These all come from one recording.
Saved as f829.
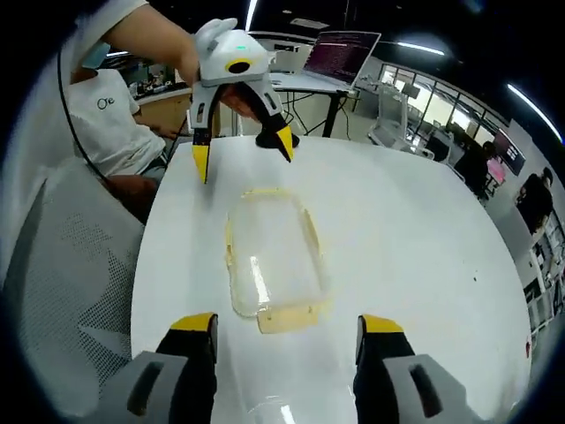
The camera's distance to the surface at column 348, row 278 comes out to 8.5 inches.
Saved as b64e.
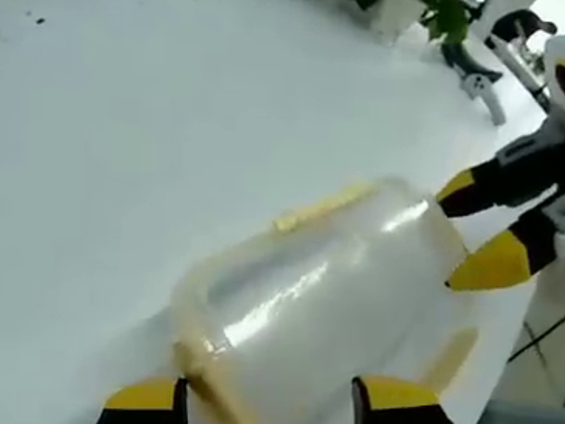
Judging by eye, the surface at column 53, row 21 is 10.3 inches from the camera.
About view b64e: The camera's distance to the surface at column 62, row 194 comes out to 7.2 inches.
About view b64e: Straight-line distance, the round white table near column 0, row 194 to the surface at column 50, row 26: 8.9 inches.
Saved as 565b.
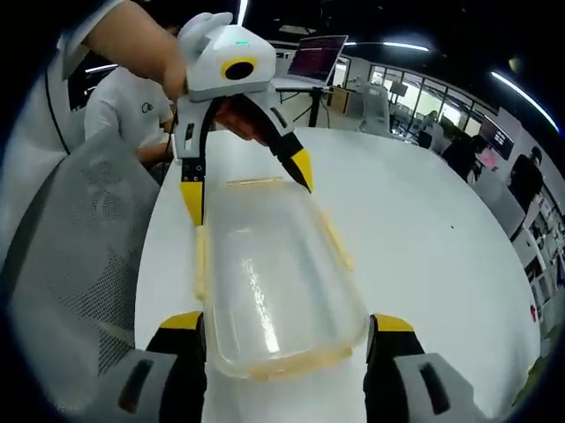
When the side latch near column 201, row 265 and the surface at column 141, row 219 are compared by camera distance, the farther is the surface at column 141, row 219.
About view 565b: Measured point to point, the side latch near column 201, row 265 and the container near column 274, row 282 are 2.7 inches apart.
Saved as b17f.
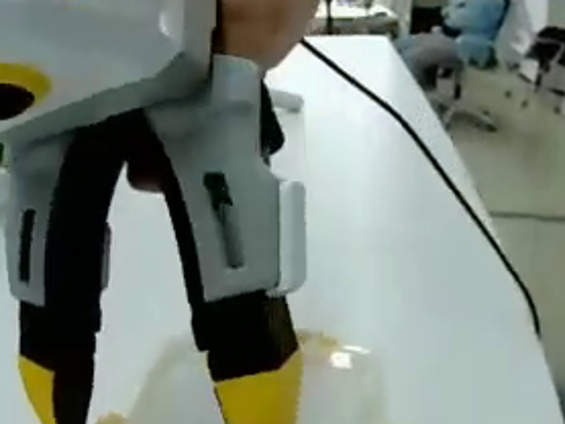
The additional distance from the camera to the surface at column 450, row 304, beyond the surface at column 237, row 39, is 6.9 inches.
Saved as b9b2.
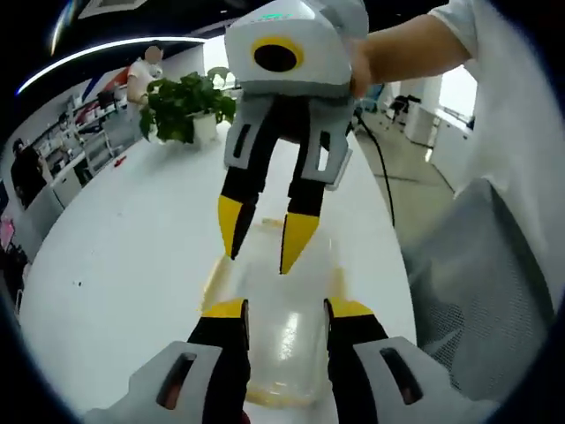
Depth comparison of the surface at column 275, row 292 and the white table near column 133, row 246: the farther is the white table near column 133, row 246.
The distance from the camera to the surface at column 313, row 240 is 11.0 inches.
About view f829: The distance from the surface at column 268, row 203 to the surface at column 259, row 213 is 1.1 inches.
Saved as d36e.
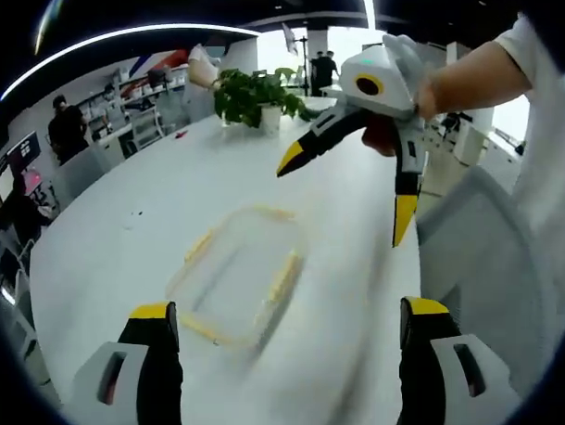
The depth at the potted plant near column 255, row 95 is 24.0 inches.
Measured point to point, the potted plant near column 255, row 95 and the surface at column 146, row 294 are 26.4 inches apart.
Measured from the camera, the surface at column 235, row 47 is 156.5 inches away.
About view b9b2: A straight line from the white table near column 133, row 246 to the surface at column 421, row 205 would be 82.7 inches long.
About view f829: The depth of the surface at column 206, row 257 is 8.3 inches.
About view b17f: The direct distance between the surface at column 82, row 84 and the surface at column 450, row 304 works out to 11.4 inches.
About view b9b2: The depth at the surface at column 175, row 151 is 22.8 inches.
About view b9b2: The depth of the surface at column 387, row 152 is 94.9 inches.
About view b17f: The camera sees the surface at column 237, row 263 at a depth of 4.5 inches.
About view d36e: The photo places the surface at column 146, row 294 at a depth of 9.4 inches.
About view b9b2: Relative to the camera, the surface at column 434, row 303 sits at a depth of 7.0 inches.
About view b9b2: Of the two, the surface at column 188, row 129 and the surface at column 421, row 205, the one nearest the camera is the surface at column 188, row 129.
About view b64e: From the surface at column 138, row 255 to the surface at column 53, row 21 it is 12.2 inches.
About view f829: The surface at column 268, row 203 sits 11.1 inches from the camera.
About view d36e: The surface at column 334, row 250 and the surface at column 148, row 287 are 12.2 inches apart.
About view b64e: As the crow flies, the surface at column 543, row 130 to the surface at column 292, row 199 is 8.0 inches.
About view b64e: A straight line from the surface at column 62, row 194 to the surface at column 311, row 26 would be 17.1 inches long.
